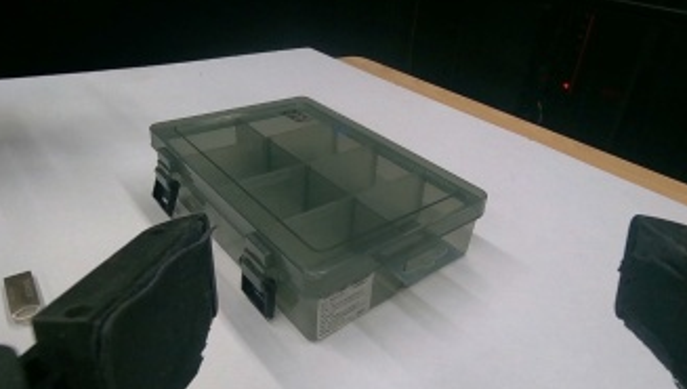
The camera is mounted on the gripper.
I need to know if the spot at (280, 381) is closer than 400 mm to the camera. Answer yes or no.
Yes
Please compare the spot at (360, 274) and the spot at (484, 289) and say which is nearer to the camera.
The spot at (360, 274)
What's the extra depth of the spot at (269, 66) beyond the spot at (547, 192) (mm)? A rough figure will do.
252 mm
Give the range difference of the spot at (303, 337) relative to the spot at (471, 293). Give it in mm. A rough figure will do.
-35 mm
